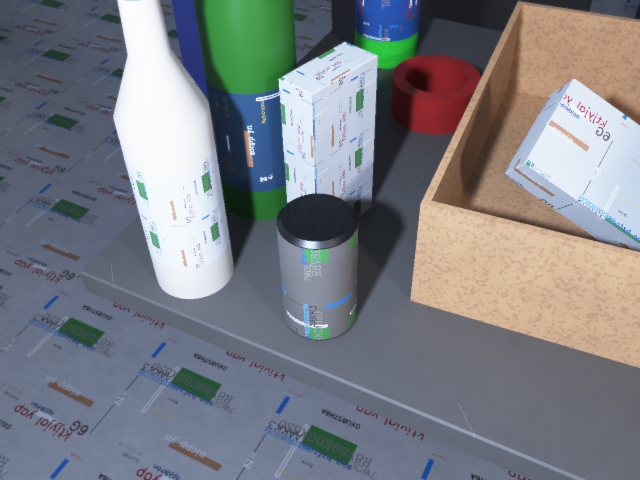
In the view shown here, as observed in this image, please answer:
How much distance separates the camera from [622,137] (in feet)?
1.957

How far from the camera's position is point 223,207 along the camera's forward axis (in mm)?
622

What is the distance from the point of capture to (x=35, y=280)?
1.575 meters

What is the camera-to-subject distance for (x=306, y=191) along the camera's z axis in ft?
2.155

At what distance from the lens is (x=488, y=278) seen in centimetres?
59.0

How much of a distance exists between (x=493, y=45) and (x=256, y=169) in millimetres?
488

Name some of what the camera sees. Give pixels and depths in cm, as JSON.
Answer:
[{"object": "box", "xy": [331, 126], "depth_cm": 61.7}]

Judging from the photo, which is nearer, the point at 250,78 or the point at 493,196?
the point at 250,78

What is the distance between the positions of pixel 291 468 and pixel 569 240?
84.4 cm

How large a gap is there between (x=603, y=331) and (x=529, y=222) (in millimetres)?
171

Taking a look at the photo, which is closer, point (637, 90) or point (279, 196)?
point (279, 196)

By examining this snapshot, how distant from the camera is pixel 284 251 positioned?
55.3 cm

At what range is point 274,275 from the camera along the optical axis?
0.675 metres

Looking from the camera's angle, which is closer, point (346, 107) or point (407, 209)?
point (346, 107)

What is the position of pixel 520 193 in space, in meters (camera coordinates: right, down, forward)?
(0.219, -0.051, 0.752)

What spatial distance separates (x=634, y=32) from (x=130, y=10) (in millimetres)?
589

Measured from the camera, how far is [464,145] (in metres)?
0.666

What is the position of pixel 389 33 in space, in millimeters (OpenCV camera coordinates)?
(93, -275, 918)
